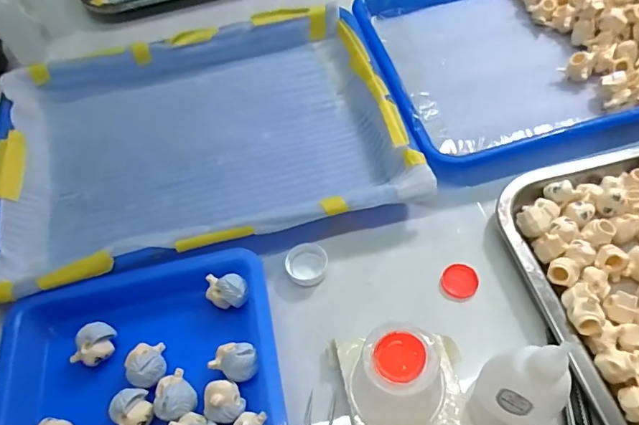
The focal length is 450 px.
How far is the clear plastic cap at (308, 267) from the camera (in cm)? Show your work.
Opposite edges: (307, 243), (307, 287)
Actual size ≈ 3.3 cm
Size in the image = 287 − 243 = 44 px
Depth = focal length × actual size / size in the image = 450 × 3.3 / 44 = 33.8 cm
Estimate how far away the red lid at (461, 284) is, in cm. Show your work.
Opposite edges: (439, 282), (479, 282)
Actual size ≈ 2.8 cm
Size in the image = 479 − 439 = 40 px
Depth = focal length × actual size / size in the image = 450 × 2.8 / 40 = 31.5 cm
